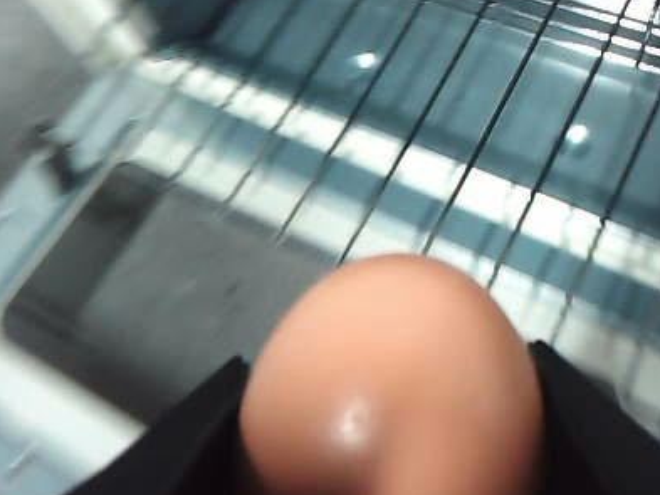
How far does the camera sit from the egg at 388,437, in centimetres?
8.9 centimetres
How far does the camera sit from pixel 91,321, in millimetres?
343 millimetres
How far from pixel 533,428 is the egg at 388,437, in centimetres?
2.0 centimetres
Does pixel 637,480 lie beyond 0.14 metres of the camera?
No
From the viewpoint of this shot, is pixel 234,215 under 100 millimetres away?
No
